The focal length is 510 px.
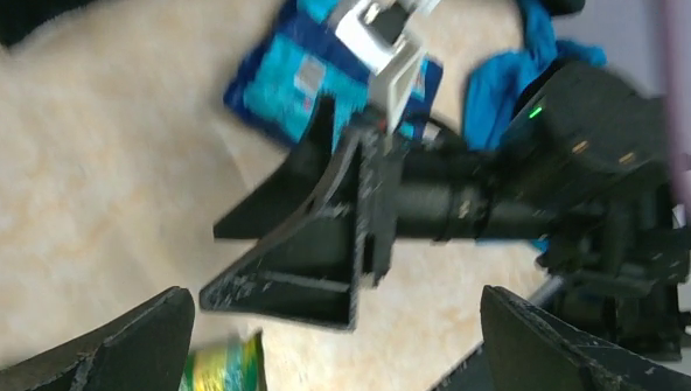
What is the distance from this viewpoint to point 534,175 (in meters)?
0.242

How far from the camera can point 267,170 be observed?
0.426m

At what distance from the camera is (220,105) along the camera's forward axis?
42.1cm

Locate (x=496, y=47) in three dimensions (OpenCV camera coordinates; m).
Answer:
(0.185, -0.181, 0.635)

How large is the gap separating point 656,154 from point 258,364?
0.270m

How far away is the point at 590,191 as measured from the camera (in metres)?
0.235

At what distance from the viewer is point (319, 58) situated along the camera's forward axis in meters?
0.439

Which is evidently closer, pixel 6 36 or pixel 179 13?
pixel 6 36

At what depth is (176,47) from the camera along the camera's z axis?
0.416 meters

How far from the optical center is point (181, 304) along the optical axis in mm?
135

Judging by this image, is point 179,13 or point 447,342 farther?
point 447,342

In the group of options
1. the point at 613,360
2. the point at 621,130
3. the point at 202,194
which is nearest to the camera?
the point at 613,360

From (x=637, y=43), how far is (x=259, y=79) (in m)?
0.551

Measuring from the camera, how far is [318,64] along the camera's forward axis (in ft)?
1.431

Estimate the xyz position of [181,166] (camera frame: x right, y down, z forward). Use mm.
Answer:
(-127, -22, 390)

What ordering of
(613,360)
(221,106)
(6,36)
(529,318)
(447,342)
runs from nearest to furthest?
(613,360), (529,318), (6,36), (221,106), (447,342)

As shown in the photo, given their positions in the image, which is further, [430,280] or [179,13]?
[430,280]

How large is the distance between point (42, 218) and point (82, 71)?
0.114 m

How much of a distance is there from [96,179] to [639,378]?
14.12 inches

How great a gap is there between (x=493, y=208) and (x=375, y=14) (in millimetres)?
120

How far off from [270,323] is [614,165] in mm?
270

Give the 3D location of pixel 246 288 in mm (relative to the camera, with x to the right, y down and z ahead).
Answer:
(-49, 47, 249)

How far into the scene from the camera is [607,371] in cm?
8.1
